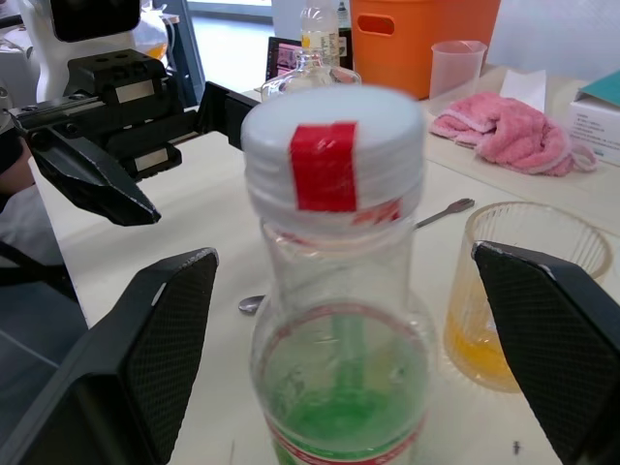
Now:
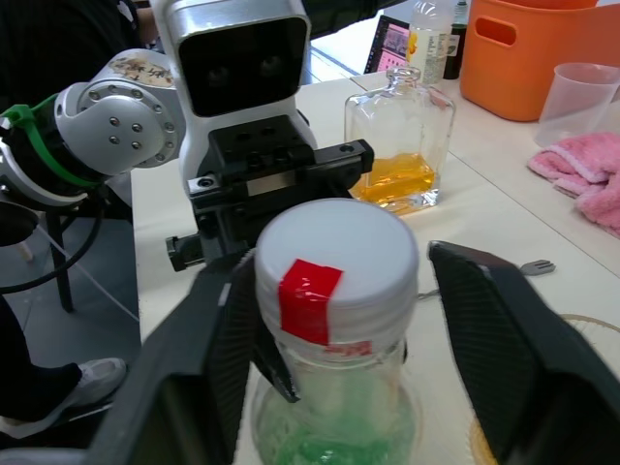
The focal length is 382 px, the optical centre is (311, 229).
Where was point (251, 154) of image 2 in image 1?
moved
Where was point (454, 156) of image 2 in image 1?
hidden
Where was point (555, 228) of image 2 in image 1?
[466, 173]
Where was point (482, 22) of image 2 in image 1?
[363, 19]
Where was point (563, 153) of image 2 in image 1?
[456, 115]
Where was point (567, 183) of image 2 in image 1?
[465, 137]
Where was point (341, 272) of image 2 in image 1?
moved
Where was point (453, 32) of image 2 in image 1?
[340, 34]
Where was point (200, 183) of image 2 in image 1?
moved
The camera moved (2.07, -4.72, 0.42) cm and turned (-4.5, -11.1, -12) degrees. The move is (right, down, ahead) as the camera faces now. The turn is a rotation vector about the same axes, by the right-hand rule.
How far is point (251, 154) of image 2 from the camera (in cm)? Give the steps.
Same point in image 1: it moved, so can't triangulate
Estimated depth ≈ 14.5 cm
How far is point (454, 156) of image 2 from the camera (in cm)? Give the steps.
Same point in image 1: hidden, so can't triangulate
Estimated depth ≈ 47.7 cm
